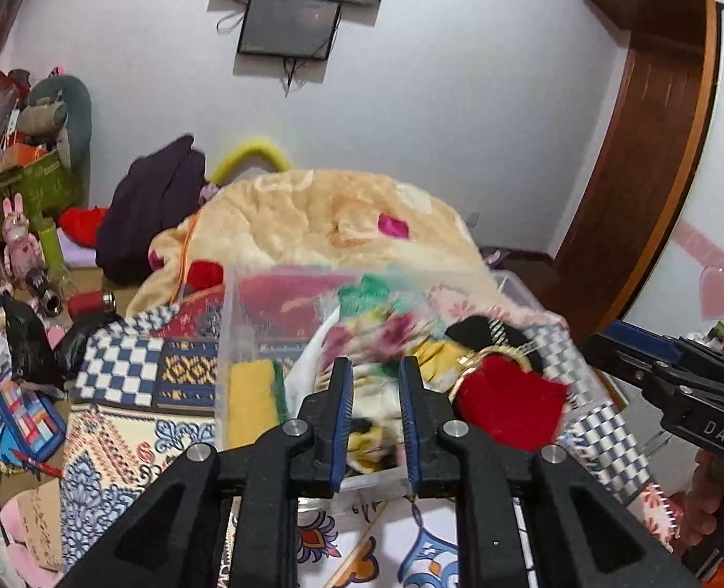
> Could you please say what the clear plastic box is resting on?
A patterned tablecloth
> Can you tell if the floral cloth at (374, 346) is more than 100 mm away from the camera? (Y/N)
Y
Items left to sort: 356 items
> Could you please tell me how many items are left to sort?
356 items
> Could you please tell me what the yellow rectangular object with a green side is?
It looks like a scouring sponge.
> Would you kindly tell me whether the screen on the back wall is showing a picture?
No, it is dark.
